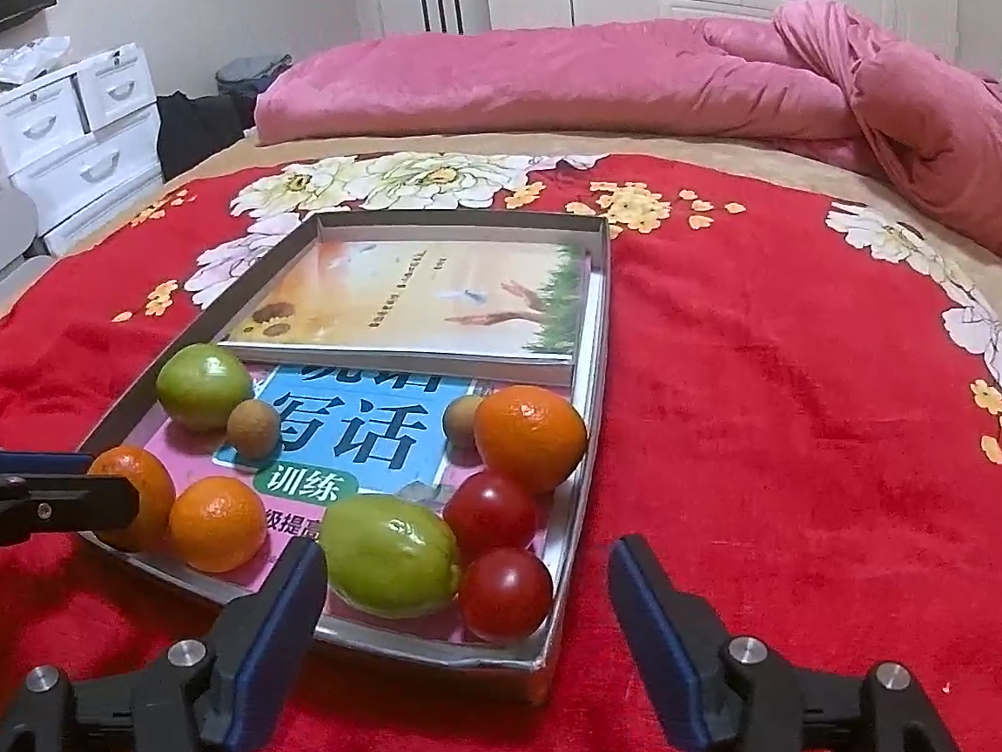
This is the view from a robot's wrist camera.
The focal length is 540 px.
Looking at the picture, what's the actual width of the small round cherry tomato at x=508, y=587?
0.029 m.
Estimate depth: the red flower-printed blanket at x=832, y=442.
0.204 m.
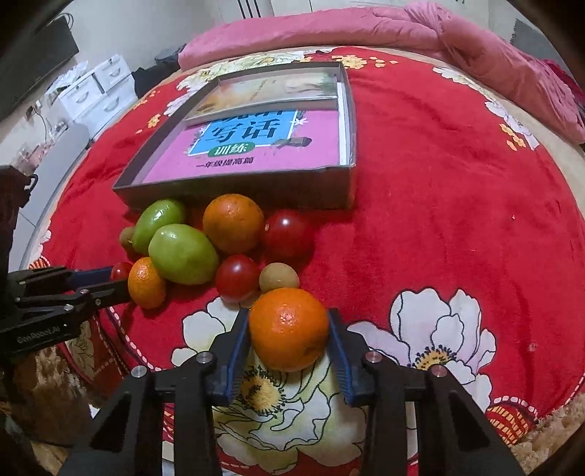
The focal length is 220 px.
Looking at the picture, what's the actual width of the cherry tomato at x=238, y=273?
0.031 m.
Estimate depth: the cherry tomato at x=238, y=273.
0.131 m.
